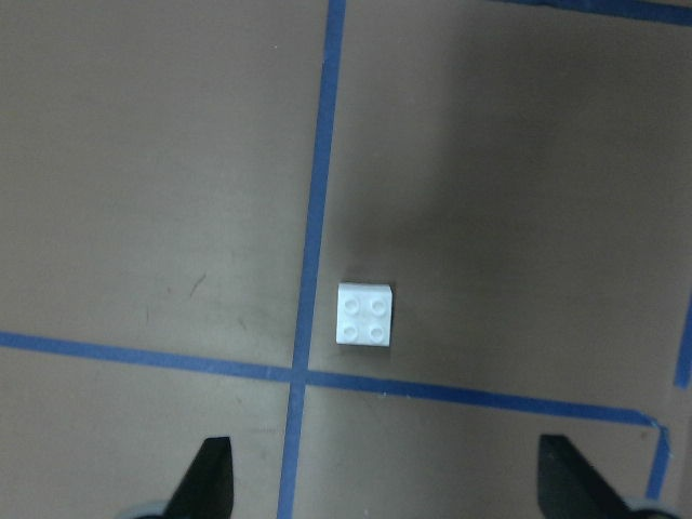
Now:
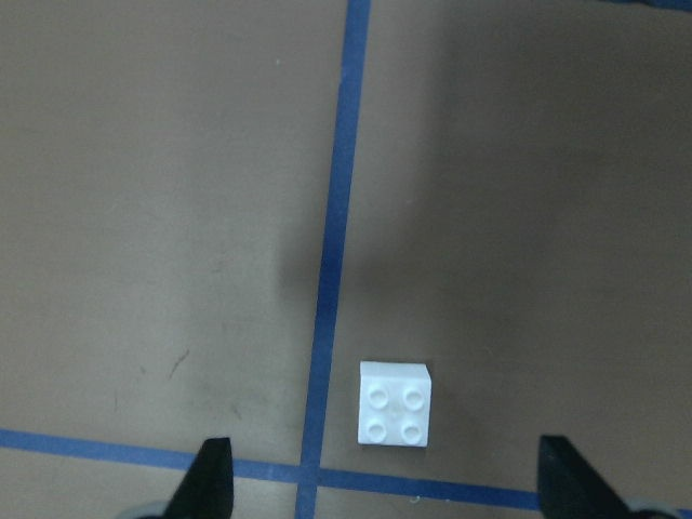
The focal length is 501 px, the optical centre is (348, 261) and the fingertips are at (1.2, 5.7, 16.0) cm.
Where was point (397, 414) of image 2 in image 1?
[366, 319]
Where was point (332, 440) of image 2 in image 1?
[317, 346]
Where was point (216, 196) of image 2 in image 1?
[228, 150]
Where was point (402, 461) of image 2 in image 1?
[372, 363]
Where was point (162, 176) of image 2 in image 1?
[187, 135]
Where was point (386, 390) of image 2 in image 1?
[357, 299]
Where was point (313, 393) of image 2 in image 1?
[302, 308]
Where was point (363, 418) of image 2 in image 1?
[340, 323]
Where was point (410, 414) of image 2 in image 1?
[375, 319]
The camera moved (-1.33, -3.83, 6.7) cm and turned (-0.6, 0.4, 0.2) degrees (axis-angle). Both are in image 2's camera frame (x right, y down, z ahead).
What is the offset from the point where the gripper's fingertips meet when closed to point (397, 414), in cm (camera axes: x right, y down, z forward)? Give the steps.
Match in image 1: (366, 319)
Lens distortion: small
Corrected for the turn = (366, 319) rotated by (0.6, -0.4, -0.2) degrees = (363, 314)
Disparity in y = 314 - 414 = -100 px
Pixels from centre = 314 - 261 = 53 px
Depth = (focal length * move down - pixels from centre * move ahead) / disparity = (501 * (-3.83) - 53 * 6.7) / (-100) = (-1918.83 - 355.1) / (-100) = -2273.93 / (-100) = 22.7 cm
Right of the camera = (x - centre x) * depth / focal length = (397 - 348) * 22.7 / 501 = 2.2 cm
Down from the camera = (y - centre y) * depth / focal length = (414 - 261) * 22.7 / 501 = 6.9 cm
From the fingertips = (right, down, depth) - fingertips = (2.2, 6.9, 22.7) - (1.2, 5.7, 16.0) = (1.0, 1.2, 6.7) cm
Is that point where the fingertips would close? no
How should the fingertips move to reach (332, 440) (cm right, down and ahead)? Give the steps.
Match in image 1: (317, 346)
Lens distortion: small
Corrected for the turn = (317, 346) rotated by (0.6, -0.4, -0.2) degrees = (314, 341)
Disparity in y = 341 - 440 = -99 px
Pixels from centre = 341 - 261 = 80 px
Depth = (focal length * move down - pixels from centre * move ahead) / disparity = (501 * (-3.83) - 80 * 6.7) / (-99) = (-1918.83 - 536) / (-99) = -2454.83 / (-99) = 24.8 cm
Right of the camera = (x - centre x) * depth / focal length = (332 - 348) * 24.8 / 501 = -0.8 cm
Down from the camera = (y - centre y) * depth / focal length = (440 - 261) * 24.8 / 501 = 8.9 cm
From the fingertips = (right, down, depth) - fingertips = (-0.8, 8.9, 24.8) - (1.2, 5.7, 16.0) = (-2.0, 3.2, 8.8) cm
Is that point where the fingertips would close? no
